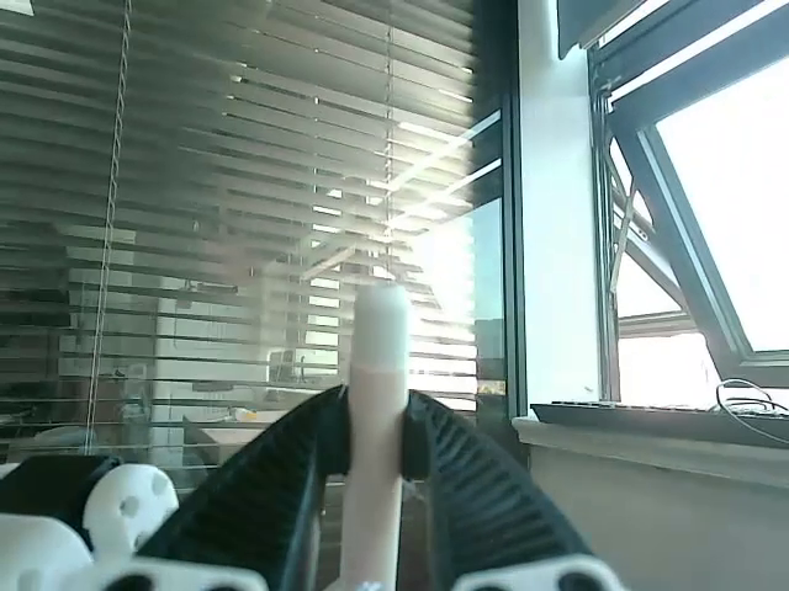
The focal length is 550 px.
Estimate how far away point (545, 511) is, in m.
0.09
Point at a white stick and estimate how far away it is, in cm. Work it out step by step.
Pixel: (377, 408)
Opposite edges: (350, 436), (400, 439)
Apparent size = √((400 - 350)² + (439 - 436)²) = 50 px
Actual size ≈ 1.1 cm
Distance = focal length · actual size / apparent size = 550 · 1.1 / 50 = 12.1 cm
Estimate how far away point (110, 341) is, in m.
0.57
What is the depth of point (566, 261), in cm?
80.9
